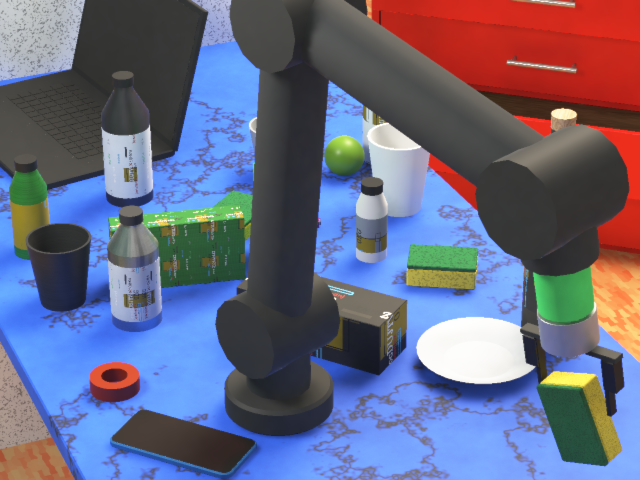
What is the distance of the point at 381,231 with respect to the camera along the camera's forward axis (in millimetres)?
2600

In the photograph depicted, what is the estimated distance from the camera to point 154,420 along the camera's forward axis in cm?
227.4

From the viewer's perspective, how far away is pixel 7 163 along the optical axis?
2.861 meters

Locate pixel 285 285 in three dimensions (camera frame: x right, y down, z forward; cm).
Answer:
(-3.9, 5.1, 218.3)

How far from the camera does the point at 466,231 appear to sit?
269.5cm

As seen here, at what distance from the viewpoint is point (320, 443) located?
2.246m

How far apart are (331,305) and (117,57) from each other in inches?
36.70

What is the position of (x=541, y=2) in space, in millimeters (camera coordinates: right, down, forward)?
(433, -464, 3783)

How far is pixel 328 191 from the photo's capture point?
9.199ft

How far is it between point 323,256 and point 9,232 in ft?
1.455

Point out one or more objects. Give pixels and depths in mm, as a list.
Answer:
- bottle [126, 145]: 2715 mm
- ball [344, 155]: 2809 mm

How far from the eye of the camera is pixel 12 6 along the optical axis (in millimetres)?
3104

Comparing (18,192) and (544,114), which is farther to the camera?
(544,114)

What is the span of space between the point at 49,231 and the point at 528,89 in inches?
66.23

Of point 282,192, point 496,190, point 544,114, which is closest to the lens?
point 496,190

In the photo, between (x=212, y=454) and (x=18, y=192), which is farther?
(x=18, y=192)

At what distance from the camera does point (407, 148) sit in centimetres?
275.7

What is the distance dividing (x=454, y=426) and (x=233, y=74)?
106.5 cm
